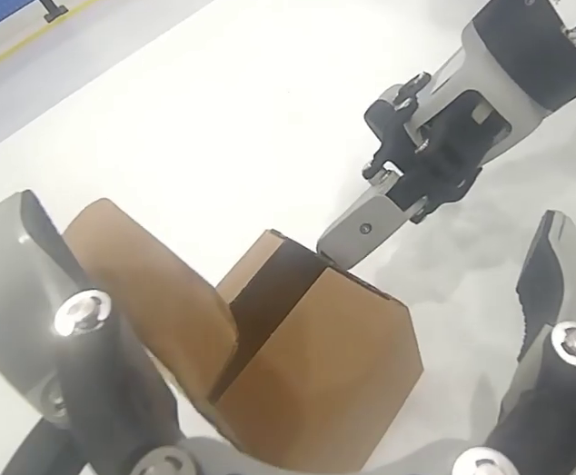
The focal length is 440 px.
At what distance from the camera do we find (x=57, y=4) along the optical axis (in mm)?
2656

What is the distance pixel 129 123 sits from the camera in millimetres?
465

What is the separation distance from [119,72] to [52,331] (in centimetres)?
52.9

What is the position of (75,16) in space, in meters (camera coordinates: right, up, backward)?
(-1.308, 1.352, -2.637)

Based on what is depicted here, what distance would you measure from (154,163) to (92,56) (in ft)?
7.285

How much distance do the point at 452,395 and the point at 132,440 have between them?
0.196 metres

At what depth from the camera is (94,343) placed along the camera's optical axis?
79 millimetres

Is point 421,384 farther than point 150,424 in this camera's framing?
Yes

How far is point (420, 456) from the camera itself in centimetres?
6.5

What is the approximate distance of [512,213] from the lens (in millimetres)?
265

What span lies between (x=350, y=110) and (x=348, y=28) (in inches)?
5.17

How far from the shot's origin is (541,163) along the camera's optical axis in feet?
0.912

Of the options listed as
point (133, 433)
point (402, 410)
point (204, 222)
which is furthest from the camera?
point (204, 222)

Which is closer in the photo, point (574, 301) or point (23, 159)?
point (574, 301)

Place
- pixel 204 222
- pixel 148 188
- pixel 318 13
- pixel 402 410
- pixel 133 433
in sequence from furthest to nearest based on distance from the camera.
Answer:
pixel 318 13 > pixel 148 188 > pixel 204 222 > pixel 402 410 > pixel 133 433

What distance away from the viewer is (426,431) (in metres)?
0.221

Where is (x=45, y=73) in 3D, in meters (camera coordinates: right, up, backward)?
(-1.274, 0.862, -2.297)

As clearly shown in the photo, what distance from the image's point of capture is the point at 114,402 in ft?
0.239

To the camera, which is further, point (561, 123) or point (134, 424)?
point (561, 123)

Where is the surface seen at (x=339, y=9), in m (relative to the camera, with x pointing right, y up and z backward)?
(0.057, 0.256, -0.464)

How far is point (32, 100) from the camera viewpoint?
215.7 cm

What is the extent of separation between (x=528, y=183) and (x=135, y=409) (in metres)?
0.279

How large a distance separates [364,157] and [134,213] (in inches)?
8.01
